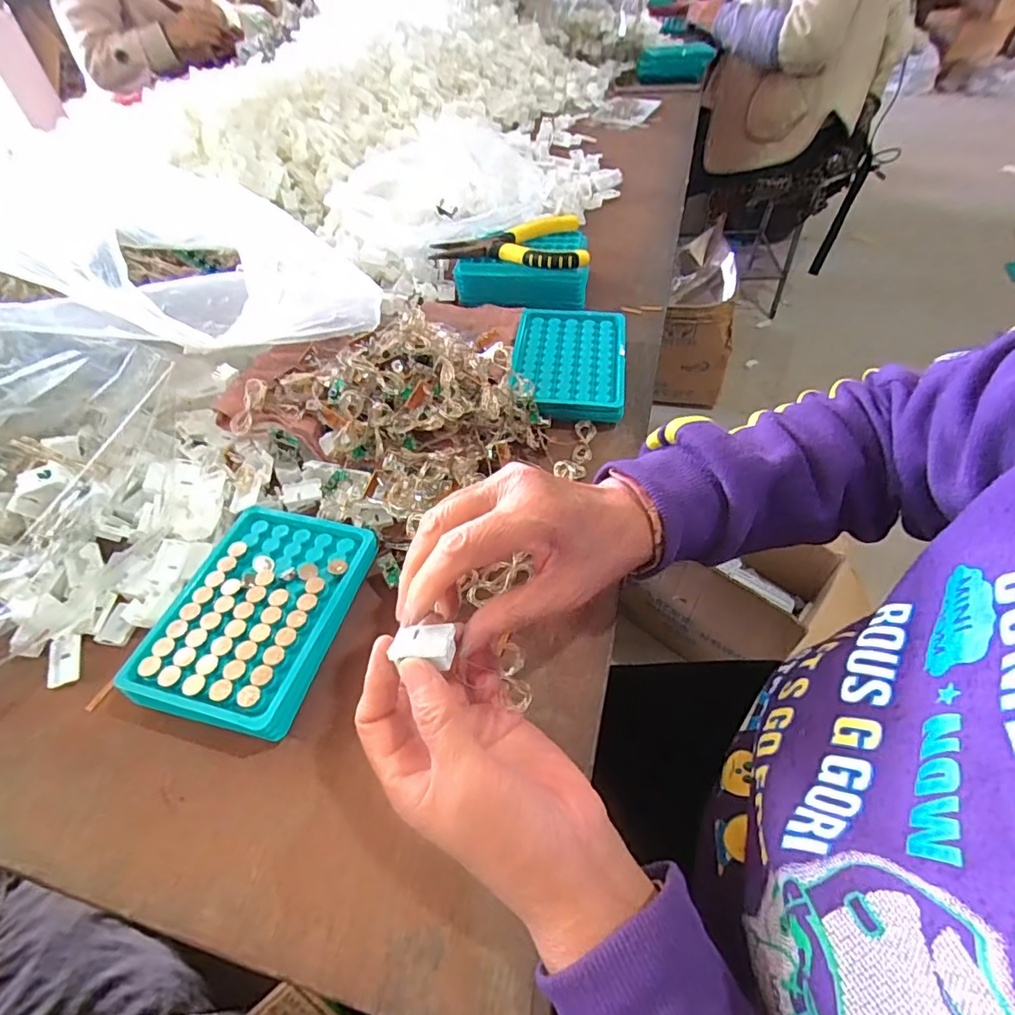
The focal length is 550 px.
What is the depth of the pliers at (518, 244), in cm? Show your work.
Opposite edges: (430, 247), (587, 247)
Actual size parallel to the image plane: about 15.9 cm
Size in pixels = 587 - 430 = 157 px
Distance from the camera = focal length * actual size / size in pixels = 550 * 15.9 / 157 = 55.7 cm
